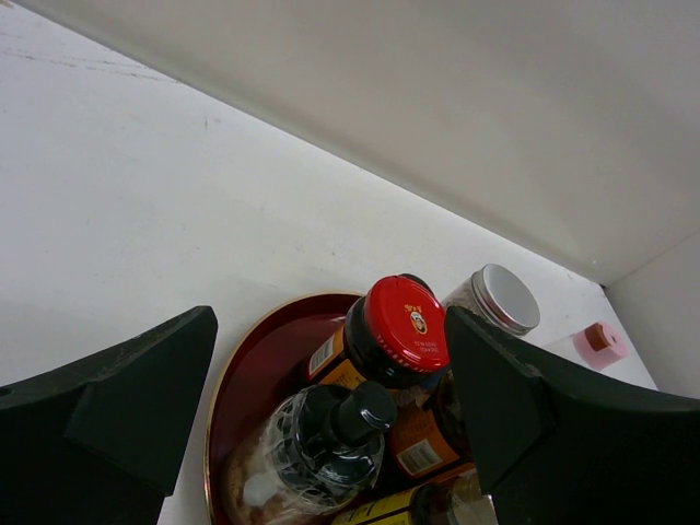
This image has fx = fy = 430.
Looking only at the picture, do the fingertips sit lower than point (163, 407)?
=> No.
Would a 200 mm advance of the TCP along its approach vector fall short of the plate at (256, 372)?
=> No.
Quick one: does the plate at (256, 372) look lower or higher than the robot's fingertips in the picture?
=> The plate at (256, 372) is lower in the picture.
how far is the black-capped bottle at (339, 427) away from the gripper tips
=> Estimated at 79 mm.
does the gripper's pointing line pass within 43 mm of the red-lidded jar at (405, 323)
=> No.
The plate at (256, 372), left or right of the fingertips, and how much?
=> 63 mm to the left, approximately.
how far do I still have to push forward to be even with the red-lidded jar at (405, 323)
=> 55 mm in the pointing direction.
